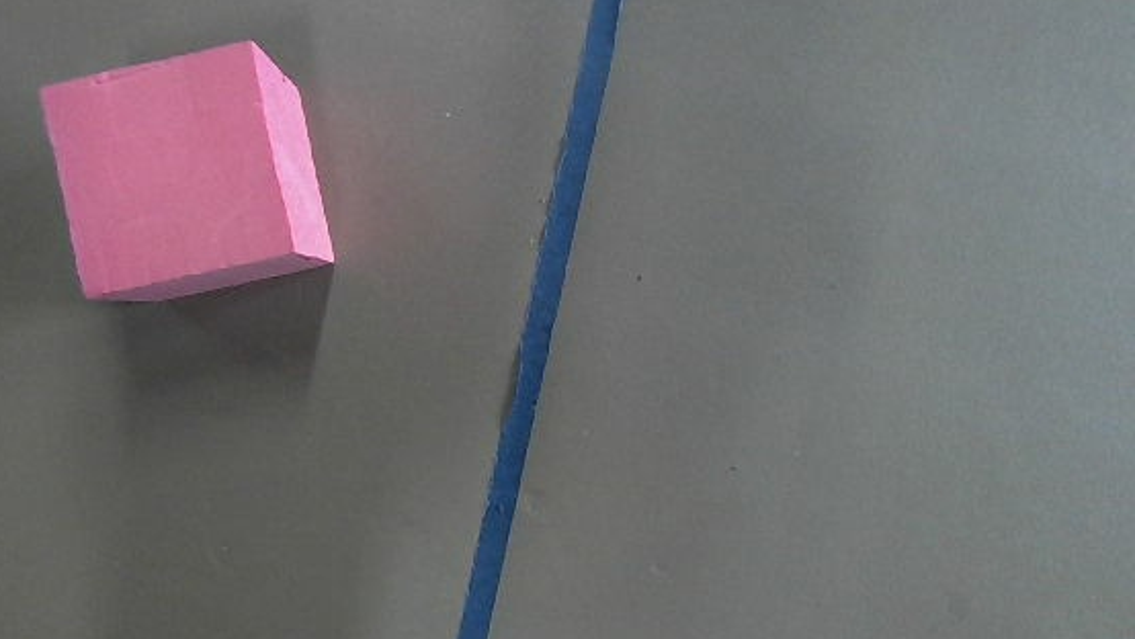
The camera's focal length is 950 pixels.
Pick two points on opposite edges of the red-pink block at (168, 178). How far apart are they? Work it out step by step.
Real size ≈ 7.8 cm
Endpoints: (64, 202), (310, 147)
Size in the image = sqrt((310 - 64)^2 + (202 - 147)^2) = 252 px
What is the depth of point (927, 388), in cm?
32.2
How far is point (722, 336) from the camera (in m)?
0.323
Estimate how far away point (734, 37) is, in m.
0.319
